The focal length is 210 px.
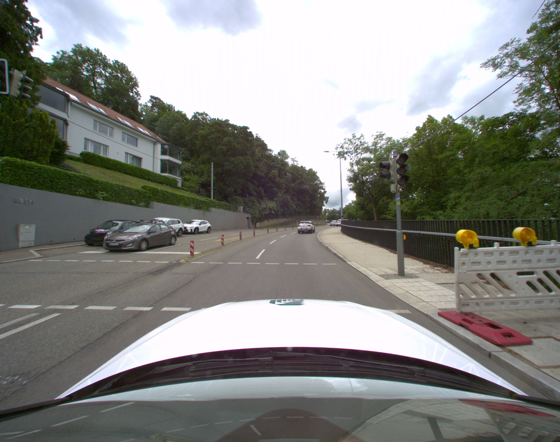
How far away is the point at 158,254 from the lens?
9735 mm

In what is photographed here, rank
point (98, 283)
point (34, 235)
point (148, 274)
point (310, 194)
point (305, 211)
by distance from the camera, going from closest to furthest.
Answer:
point (98, 283) < point (148, 274) < point (34, 235) < point (305, 211) < point (310, 194)

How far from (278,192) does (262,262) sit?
55.0 meters

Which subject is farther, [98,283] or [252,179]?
[252,179]

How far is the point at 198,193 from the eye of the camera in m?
45.6

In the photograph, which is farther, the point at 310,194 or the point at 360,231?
the point at 310,194

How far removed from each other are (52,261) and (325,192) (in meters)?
64.2

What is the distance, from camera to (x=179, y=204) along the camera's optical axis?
81.0 feet

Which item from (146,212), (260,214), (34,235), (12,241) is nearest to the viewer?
(12,241)

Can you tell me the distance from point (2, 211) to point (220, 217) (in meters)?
22.8

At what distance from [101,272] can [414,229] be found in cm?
1074

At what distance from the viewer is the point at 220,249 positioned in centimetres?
1145

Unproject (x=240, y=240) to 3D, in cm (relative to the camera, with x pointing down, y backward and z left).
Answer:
(162, -1670, 345)

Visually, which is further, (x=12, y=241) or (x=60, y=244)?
(x=60, y=244)

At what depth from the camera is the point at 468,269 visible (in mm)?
3161

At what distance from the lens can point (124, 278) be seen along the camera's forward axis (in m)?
5.59

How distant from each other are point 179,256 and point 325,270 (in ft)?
20.8

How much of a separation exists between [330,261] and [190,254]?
650 cm

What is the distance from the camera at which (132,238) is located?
1052cm

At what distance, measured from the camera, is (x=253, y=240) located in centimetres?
1680

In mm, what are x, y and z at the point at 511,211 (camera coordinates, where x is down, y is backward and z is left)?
(-283, -7257, -7893)

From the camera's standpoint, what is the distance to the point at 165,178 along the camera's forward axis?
3279 centimetres

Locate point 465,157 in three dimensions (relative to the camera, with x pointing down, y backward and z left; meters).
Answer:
(-3.60, -12.22, -10.61)
